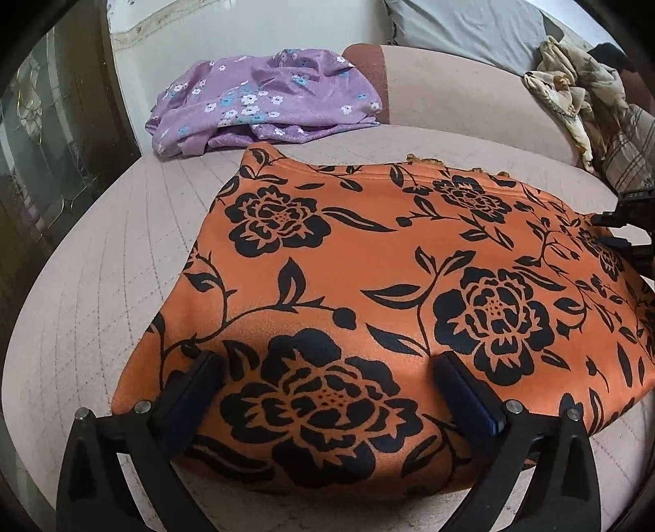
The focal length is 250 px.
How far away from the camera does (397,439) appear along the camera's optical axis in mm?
81

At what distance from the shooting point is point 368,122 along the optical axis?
414 millimetres

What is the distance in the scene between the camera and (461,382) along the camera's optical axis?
0.080 metres

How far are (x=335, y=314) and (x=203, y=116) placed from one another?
0.410 metres

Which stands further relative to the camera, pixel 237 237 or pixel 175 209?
pixel 175 209

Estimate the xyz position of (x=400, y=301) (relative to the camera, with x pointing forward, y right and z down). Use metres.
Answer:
(0.121, 0.037, 0.010)

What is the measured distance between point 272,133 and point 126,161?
82.7 centimetres

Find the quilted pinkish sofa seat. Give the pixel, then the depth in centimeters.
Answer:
(122,265), 19.0 centimeters

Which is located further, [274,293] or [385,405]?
[274,293]

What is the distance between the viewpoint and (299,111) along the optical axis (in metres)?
0.346

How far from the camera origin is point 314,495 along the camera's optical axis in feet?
0.211

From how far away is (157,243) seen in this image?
0.206m

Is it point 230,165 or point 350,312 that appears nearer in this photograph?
point 350,312

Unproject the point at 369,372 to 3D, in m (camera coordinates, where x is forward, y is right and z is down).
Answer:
(0.101, 0.018, 0.038)

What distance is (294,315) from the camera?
0.391ft

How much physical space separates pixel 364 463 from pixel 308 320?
6.9 centimetres

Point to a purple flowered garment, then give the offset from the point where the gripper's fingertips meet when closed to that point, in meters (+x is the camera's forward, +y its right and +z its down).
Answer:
[262, 102], offset (0.199, -0.106, -0.332)

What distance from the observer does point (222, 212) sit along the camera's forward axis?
176mm

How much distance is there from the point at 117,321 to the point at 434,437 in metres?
0.219
